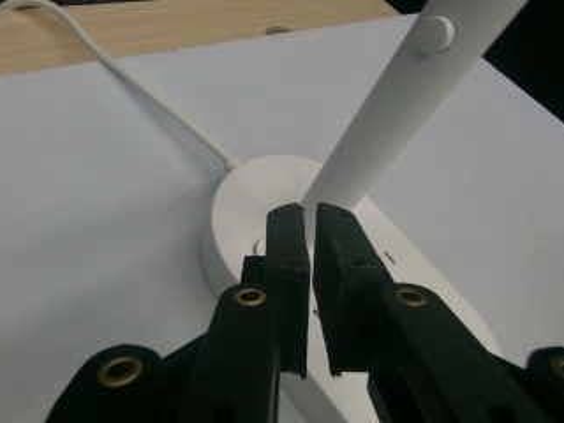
Which object has the greater depth, point x=291, y=108 or point x=161, y=349?
point x=291, y=108

Locate the table and estimate the distance from the camera (metres). Don't guess: give N/A if it isn't shown.
x=74, y=34, 0.29 meters

Let me know the depth of point x=490, y=208. Use metres. Round it.
0.31

